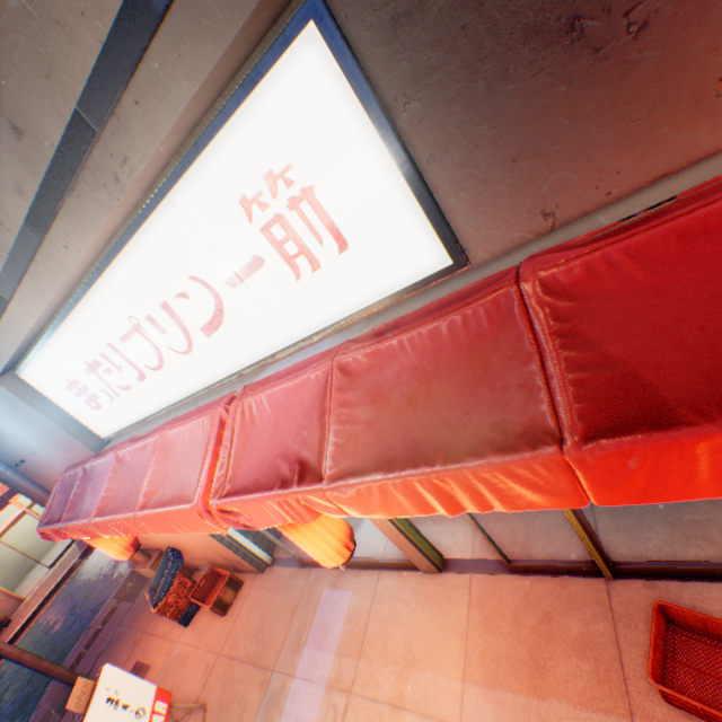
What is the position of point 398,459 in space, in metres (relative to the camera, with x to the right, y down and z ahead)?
(0.20, 0.52, 1.90)

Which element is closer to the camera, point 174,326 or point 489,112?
point 489,112

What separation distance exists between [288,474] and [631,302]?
2.17 m

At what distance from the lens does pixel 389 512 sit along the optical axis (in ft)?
6.63

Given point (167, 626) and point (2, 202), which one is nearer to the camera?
point (2, 202)

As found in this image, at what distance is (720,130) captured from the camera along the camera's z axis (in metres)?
1.57

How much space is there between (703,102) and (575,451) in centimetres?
159

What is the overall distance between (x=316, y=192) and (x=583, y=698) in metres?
4.81

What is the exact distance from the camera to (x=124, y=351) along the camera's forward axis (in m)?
3.96

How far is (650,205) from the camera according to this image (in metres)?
1.63

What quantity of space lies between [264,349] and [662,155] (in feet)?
9.51

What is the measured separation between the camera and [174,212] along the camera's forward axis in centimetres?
262

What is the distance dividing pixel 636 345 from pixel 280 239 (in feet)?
6.94

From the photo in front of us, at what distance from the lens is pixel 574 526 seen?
3396 mm

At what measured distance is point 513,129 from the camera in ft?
5.84

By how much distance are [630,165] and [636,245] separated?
544mm

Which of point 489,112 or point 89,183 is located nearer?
point 489,112

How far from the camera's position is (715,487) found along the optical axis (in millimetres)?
1237

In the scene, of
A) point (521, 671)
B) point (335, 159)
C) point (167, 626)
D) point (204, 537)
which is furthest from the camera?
point (167, 626)

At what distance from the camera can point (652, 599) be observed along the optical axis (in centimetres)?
349

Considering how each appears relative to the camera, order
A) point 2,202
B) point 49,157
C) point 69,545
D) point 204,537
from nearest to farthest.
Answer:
1. point 49,157
2. point 2,202
3. point 204,537
4. point 69,545

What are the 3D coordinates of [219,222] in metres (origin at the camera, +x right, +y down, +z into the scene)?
(-1.00, -0.98, 2.56)

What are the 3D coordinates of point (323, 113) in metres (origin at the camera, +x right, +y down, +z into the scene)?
(-0.20, -1.33, 1.93)
